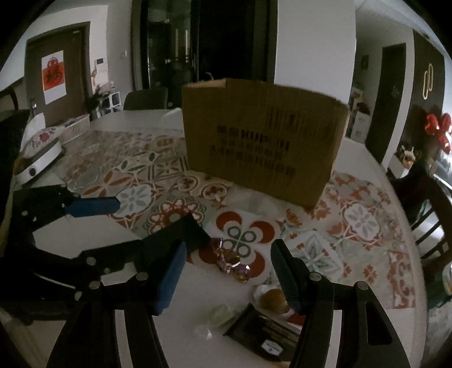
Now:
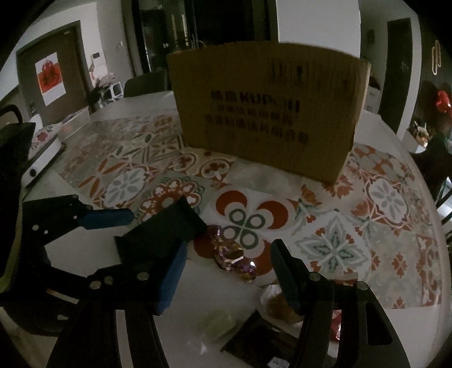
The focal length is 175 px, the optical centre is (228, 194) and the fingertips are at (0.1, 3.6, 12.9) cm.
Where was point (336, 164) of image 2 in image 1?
[315, 193]
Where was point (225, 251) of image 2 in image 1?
[226, 257]
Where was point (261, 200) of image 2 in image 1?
[253, 220]
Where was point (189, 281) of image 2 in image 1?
[195, 281]
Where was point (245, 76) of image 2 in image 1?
[248, 117]
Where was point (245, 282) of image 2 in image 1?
[241, 282]
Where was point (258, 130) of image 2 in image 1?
[253, 162]
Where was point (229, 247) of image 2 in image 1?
[229, 255]
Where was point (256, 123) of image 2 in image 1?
[252, 157]
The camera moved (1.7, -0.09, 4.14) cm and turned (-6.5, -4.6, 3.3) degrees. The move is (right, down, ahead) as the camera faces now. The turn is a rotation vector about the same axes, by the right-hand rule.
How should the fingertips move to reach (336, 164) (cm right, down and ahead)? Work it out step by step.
In image 1: (315, 193)
Lens distortion: too large to triangulate
Depth by eye ≈ 16.2 cm
Right of the camera ≈ 11.7 cm
Down from the camera ≈ -3.4 cm
From the fingertips = (right, down, depth) - fingertips = (11.7, -3.4, 16.2) - (0.1, 3.6, 12.9) = (11.6, -7.0, 3.3) cm
Between the fingers? no
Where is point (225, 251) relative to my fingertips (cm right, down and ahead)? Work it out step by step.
In image 1: (226, 257)
Lens distortion: small
Without the rotation = (226, 257) rotated by (6.5, 4.6, -3.3) degrees = (243, 235)
Parallax in x = 243 - 225 = 18 px
Pixels from centre = 243 - 228 = 15 px
Depth = (focal length × move right - pixels from centre × move ahead) / parallax = (175 × 1.7 - 15 × 4.14) / 18 = (297.5 - 62.1) / 18 = 235.4 / 18 = 13.1 cm
Right of the camera ≈ -0.3 cm
Down from the camera ≈ 4.4 cm
From the fingertips = (right, down, depth) - fingertips = (-0.3, 4.4, 13.1) - (0.1, 3.6, 12.9) = (-0.4, 0.8, 0.2) cm
Between the fingers? yes
